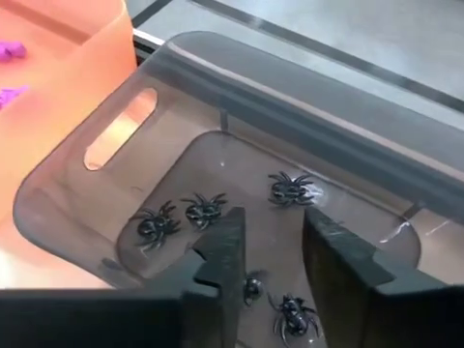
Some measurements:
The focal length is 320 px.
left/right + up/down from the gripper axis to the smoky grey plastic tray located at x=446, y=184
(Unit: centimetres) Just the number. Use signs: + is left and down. -11.3, 2.1
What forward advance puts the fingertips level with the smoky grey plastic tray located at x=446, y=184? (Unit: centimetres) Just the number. 8.7
